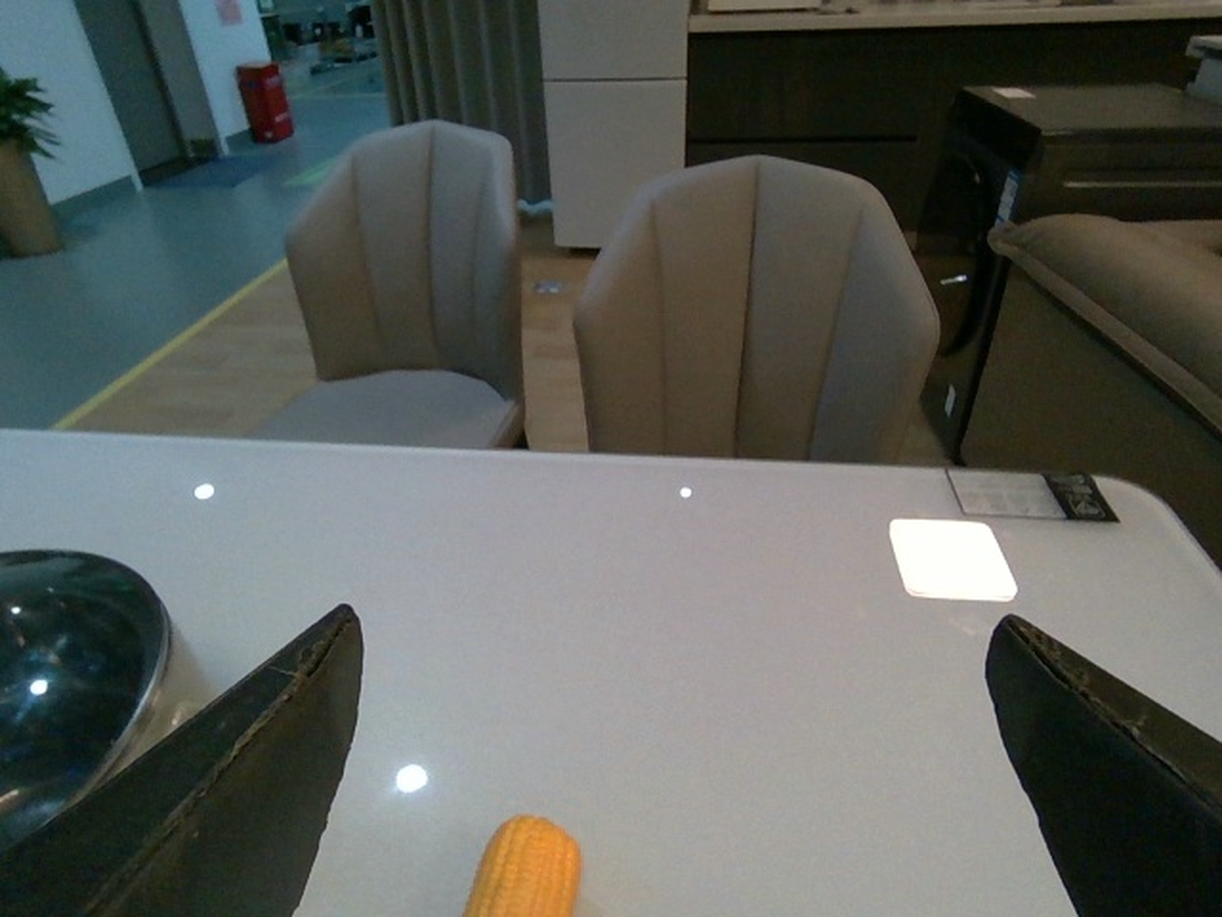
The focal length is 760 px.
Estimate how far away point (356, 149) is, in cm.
131.3
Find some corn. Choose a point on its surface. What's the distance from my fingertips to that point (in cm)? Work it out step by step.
Where the fingertips would meet: at (671, 638), depth ≈ 10.0 cm
Corn: at (526, 870), depth ≈ 38.0 cm
Ahead = object depth - fingertip depth = 38.0 - 10.0 = 28.0 cm
Right of the fingertips ≈ -5.1 cm
Down from the fingertips ≈ 18.0 cm
Distance = √(ahead² + right² + down²) = √(28.0² + (-5.1)² + 18.0²) = 33.7 cm
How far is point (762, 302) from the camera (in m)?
1.01
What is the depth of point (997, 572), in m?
0.65
